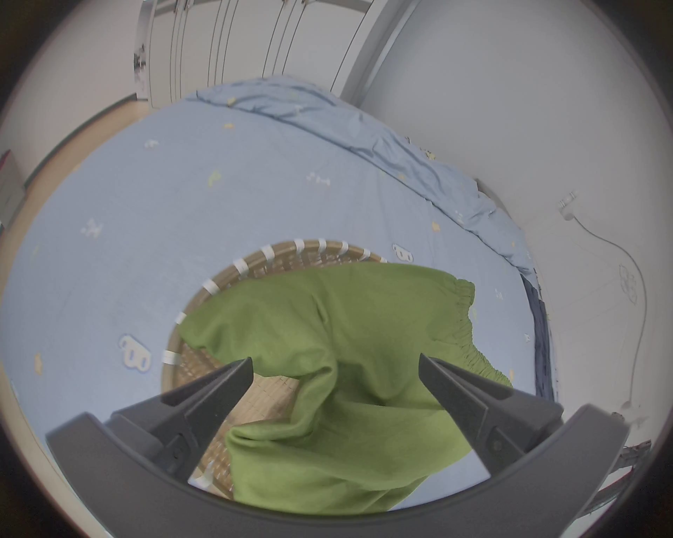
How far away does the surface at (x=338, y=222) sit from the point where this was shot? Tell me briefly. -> The range from the camera to the surface at (x=338, y=222) is 0.318 m.
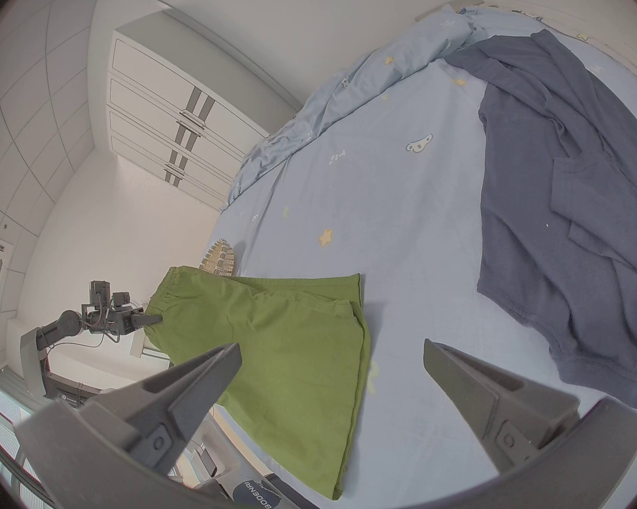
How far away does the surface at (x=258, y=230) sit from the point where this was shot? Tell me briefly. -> The range from the camera to the surface at (x=258, y=230) is 0.637 m.
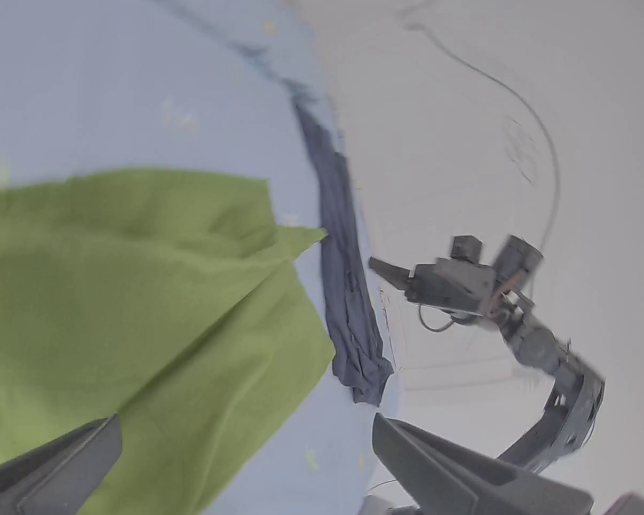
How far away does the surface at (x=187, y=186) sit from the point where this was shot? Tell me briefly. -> The range from the camera to the surface at (x=187, y=186) is 0.227 m.
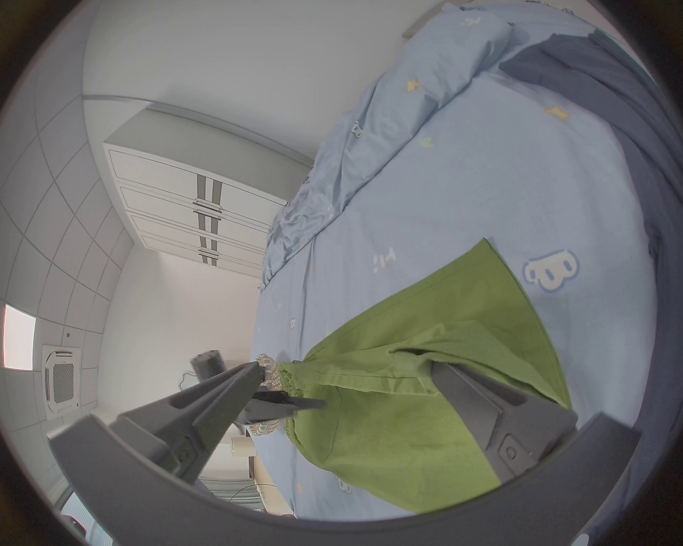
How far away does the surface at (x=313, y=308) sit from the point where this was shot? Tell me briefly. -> The range from the camera to the surface at (x=313, y=308) is 0.481 m.
